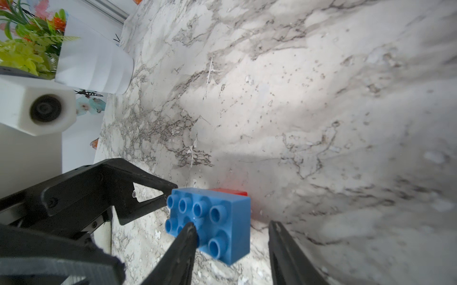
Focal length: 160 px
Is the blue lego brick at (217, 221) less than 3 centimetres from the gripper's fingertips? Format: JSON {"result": true}
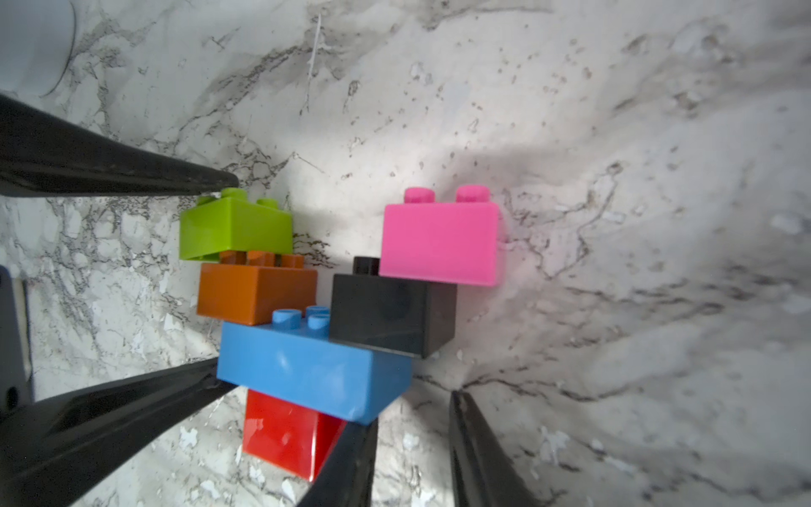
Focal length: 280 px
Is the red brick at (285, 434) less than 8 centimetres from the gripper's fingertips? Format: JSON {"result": true}
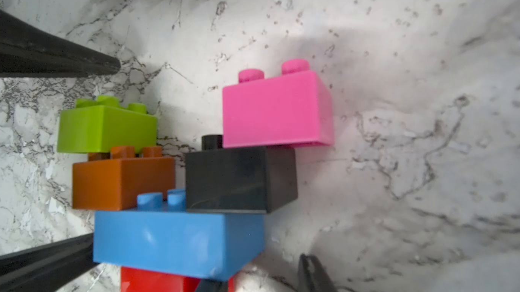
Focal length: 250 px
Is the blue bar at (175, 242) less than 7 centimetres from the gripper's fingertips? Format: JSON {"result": true}
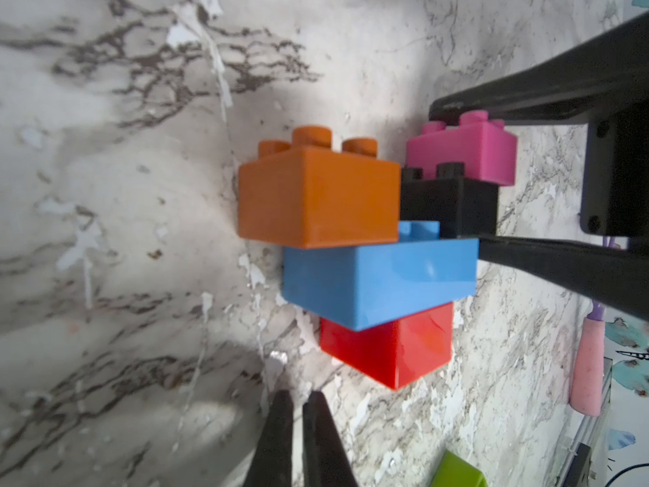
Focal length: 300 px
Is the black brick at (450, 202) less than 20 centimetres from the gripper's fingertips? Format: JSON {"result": true}
